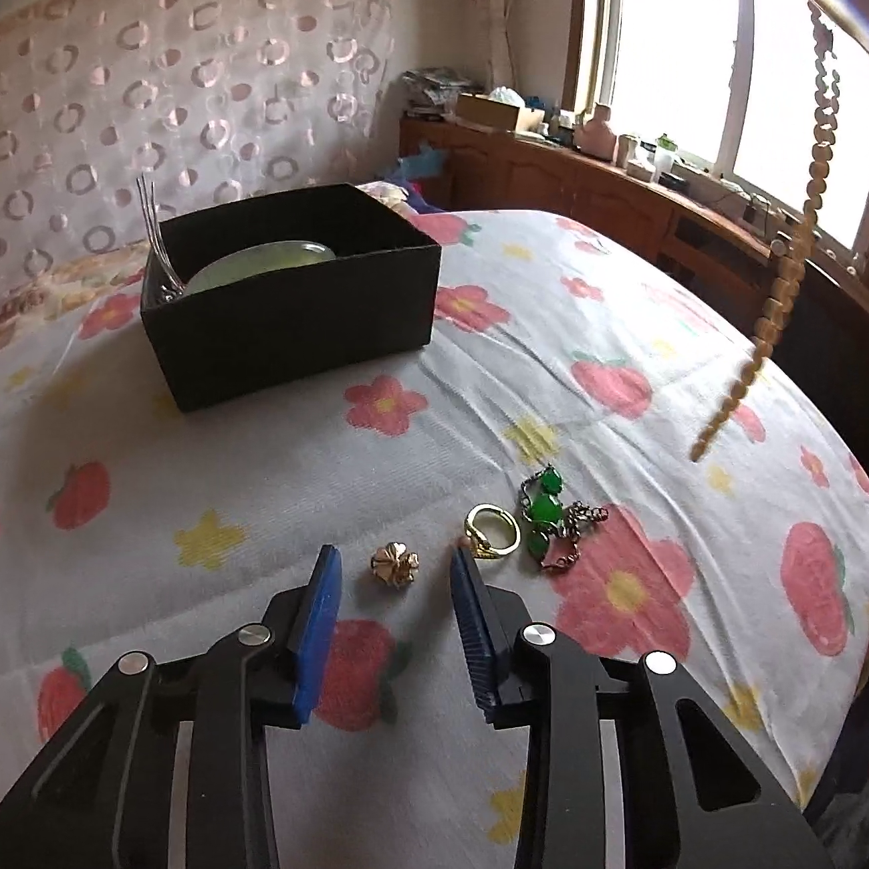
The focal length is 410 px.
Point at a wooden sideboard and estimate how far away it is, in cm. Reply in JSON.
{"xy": [492, 170], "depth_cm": 139.5}
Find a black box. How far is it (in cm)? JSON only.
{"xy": [255, 333], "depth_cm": 15.5}
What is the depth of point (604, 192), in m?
1.04
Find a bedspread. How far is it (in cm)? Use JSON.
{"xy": [72, 523], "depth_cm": 13.0}
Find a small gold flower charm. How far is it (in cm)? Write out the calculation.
Location: (396, 565)
Edge pixels: (377, 550), (413, 578)
Apparent size = sqrt((413 - 377)^2 + (578 - 550)^2) = 46 px
True size: about 1.5 cm
Distance = focal length * true size / apparent size = 410 * 1.5 / 46 = 13.4 cm
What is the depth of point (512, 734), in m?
0.10
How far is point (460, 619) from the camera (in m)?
0.10
